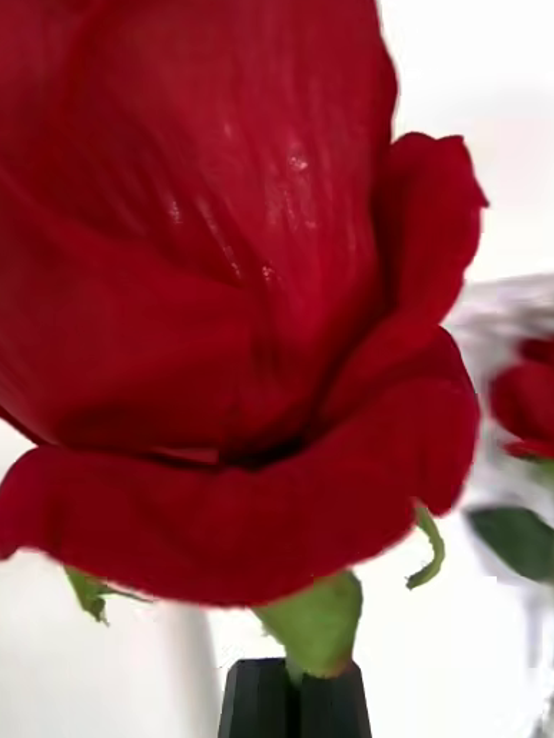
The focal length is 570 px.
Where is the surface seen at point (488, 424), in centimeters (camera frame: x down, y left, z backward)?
(3.0, -11.4, -30.1)

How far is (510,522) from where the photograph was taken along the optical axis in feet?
0.955

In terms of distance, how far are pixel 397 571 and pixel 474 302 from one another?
0.151 metres

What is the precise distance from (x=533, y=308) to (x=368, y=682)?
0.224 metres

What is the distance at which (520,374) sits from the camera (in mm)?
293

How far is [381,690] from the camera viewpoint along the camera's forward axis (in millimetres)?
301

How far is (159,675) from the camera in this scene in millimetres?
304

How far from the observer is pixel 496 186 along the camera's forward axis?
306mm

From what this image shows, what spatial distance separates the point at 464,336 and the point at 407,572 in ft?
0.431

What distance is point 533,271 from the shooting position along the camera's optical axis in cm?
30.8

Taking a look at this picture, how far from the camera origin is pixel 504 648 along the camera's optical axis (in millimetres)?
302

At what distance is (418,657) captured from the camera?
301 mm

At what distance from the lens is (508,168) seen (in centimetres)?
30.6

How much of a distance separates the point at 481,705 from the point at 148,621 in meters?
0.192

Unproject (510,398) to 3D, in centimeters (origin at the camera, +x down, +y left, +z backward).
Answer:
(1.6, -12.4, -29.7)

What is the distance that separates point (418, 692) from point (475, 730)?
1.59 inches

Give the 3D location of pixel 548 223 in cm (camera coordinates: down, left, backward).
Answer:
(-7.9, -14.9, -30.8)

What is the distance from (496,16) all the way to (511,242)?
119 millimetres
